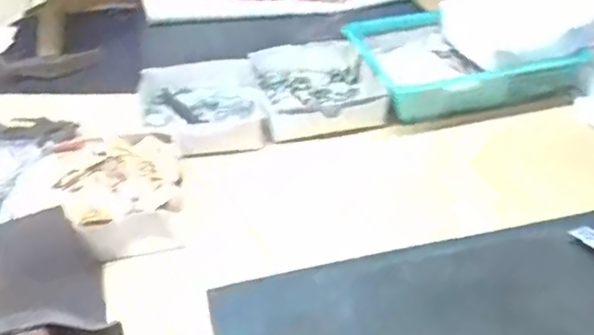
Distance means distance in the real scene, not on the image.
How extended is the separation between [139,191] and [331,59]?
0.320 m

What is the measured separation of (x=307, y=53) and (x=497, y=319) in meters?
0.428

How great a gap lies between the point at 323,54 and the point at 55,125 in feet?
1.054

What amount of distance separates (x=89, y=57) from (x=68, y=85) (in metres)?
0.045

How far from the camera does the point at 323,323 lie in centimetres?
43.4

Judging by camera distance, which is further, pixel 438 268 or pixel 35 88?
pixel 35 88

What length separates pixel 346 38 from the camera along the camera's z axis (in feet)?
2.434

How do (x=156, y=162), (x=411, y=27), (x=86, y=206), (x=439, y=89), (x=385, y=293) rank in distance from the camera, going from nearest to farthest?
(x=385, y=293) < (x=86, y=206) < (x=156, y=162) < (x=439, y=89) < (x=411, y=27)

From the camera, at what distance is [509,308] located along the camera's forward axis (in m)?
0.447

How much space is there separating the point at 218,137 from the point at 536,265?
331 mm

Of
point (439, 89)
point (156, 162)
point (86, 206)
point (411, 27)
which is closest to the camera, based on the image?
point (86, 206)

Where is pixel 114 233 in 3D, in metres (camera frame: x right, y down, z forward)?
(-0.150, 0.055, 0.508)

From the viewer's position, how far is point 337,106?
65.2 centimetres

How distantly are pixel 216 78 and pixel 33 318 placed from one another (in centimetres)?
36.5

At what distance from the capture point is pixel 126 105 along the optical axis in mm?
698

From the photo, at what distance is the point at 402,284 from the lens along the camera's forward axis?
1.505 feet

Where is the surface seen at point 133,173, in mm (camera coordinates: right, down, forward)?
(-146, 5, 550)

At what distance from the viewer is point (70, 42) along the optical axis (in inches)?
32.13

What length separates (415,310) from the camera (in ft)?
1.448

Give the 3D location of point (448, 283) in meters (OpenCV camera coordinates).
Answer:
(0.113, 0.087, 0.461)

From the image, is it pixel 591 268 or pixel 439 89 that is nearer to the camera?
pixel 591 268

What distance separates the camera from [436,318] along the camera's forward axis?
17.19 inches

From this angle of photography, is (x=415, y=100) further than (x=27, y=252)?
Yes
